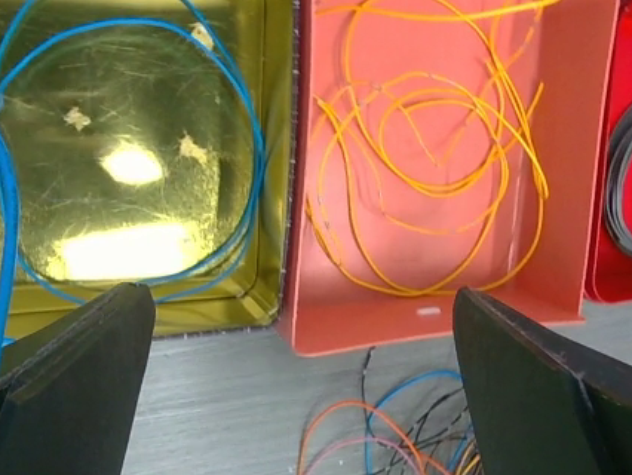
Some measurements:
As far as I can tell, the surface at x=611, y=131 is 411 millimetres from the camera.
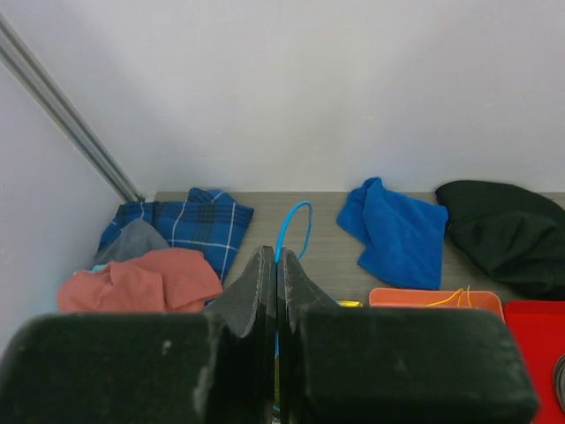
As far as I can tell, the surface at x=18, y=305 is 517 millimetres from the camera.
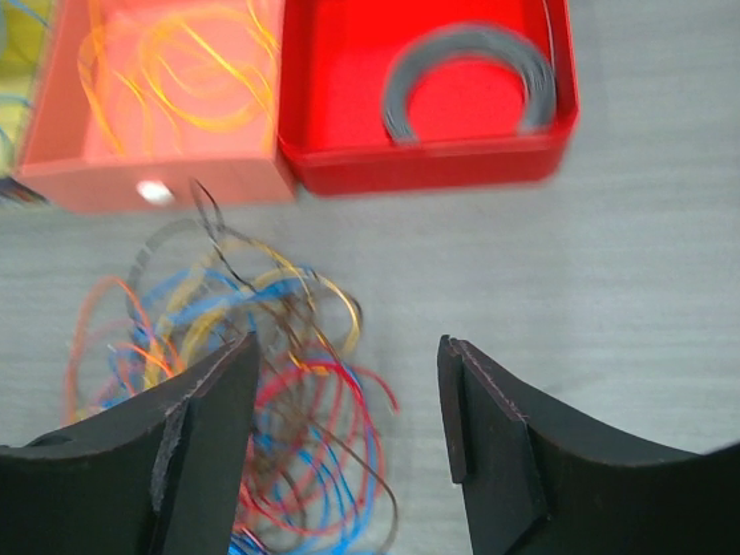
As far as I can tell, the surface at x=205, y=314 is 361 millimetres from the camera.
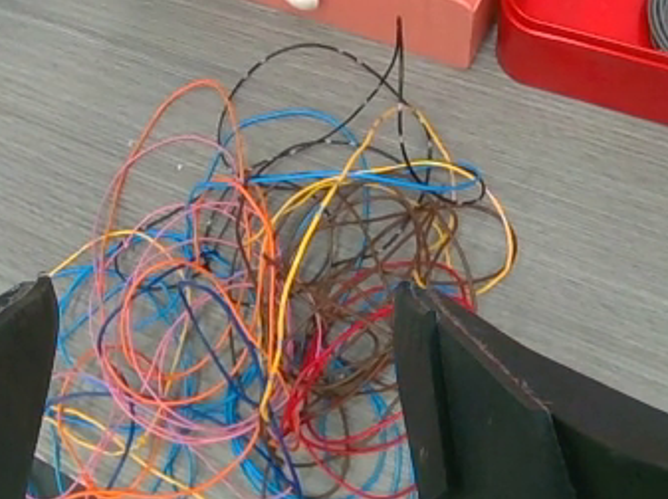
As far as I can tell, the surface at x=250, y=274 is 389 millimetres from the camera.
